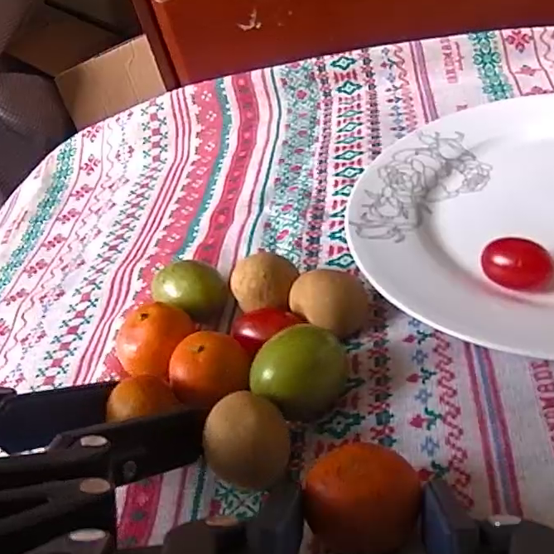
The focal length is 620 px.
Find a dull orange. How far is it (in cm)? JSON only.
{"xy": [138, 397], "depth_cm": 19.5}
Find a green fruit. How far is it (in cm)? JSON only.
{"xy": [299, 369], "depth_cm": 19.6}
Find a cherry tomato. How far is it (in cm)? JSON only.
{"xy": [517, 262], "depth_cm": 21.3}
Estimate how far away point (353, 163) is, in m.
0.319
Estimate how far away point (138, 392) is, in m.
0.196
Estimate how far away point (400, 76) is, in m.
0.380
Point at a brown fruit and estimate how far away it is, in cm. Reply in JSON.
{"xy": [246, 450], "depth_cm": 17.5}
